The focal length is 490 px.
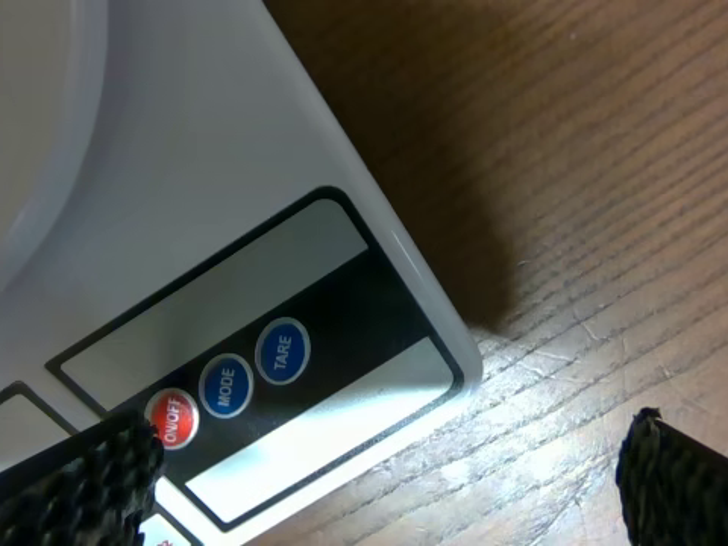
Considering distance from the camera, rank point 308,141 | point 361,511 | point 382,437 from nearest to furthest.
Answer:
point 308,141
point 382,437
point 361,511

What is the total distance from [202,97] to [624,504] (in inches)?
4.39

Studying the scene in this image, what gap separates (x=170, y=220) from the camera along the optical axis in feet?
0.304

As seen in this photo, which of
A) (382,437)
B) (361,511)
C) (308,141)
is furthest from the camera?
(361,511)

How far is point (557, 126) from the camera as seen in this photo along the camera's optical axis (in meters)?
0.113

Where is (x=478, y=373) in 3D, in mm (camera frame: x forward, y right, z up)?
(110, 26, -23)

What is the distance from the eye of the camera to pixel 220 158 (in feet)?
0.296

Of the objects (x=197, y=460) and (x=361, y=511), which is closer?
(x=197, y=460)

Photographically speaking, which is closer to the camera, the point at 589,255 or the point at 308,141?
the point at 308,141

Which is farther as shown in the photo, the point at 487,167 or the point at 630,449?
the point at 487,167

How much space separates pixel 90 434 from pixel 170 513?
41 millimetres

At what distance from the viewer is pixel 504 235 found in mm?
119

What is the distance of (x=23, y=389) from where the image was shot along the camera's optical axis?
100mm

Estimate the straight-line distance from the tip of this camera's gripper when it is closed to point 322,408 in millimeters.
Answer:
20

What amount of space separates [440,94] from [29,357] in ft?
0.328

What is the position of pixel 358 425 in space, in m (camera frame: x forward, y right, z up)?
(0.111, -0.001, -0.034)

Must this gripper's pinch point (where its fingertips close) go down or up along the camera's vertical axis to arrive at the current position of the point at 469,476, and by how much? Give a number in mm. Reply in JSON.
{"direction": "down", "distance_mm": 22}

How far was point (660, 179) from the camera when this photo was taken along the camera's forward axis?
4.59 inches

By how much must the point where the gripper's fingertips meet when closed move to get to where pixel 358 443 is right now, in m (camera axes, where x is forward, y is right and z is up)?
(0.017, -0.006, -0.005)

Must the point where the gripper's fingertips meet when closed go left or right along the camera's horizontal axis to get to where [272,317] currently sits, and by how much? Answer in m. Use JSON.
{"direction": "left", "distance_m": 0.023}

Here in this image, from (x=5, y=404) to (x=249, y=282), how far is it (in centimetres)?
5.4

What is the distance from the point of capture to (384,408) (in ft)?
0.360

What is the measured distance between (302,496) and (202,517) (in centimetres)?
2.3

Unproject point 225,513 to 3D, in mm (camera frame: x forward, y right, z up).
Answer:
(115, -32, -55)

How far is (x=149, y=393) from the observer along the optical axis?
0.103 metres

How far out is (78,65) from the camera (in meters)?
0.077
